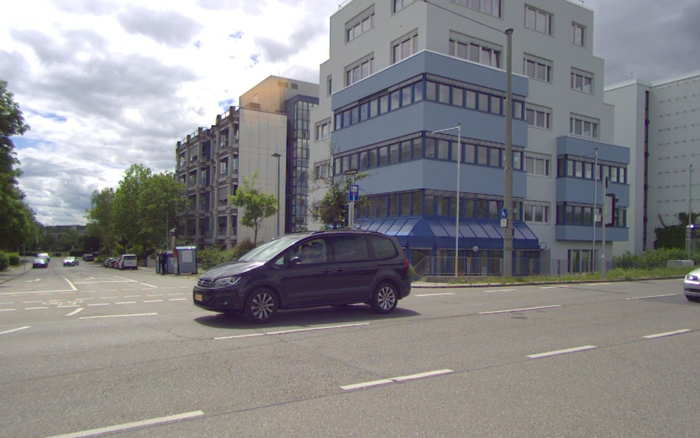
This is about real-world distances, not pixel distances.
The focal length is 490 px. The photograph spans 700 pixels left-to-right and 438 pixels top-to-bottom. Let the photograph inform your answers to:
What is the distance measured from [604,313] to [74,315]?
10715 mm

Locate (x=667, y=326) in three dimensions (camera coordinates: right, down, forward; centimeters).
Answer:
(553, 183, 908)

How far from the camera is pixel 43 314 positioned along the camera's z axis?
9125mm

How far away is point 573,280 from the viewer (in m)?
19.6

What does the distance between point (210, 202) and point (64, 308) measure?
58.7 metres

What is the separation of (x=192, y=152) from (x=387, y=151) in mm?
46463

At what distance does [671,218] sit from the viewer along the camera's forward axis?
5613 cm

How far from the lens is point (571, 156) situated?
4198cm

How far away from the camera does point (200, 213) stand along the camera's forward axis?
67790 mm

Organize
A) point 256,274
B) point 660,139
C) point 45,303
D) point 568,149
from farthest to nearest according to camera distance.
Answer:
point 660,139
point 568,149
point 45,303
point 256,274

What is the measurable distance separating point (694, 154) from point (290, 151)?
145ft

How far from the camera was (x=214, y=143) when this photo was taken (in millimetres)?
61776

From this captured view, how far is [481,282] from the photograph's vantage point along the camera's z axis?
1867 cm

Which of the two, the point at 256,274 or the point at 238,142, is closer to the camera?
the point at 256,274

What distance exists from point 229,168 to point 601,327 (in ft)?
174

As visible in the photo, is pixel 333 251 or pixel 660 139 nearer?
pixel 333 251

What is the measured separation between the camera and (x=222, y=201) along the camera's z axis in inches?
2356

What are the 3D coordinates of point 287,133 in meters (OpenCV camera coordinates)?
(-8.21, -10.80, 63.52)

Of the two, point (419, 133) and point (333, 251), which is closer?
point (333, 251)

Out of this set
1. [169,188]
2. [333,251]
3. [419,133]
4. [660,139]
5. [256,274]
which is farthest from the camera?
[169,188]

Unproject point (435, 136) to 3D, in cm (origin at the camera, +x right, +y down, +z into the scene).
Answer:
(569, -535, 3371)

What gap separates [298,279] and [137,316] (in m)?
3.21

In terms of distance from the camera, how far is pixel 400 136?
34156 mm
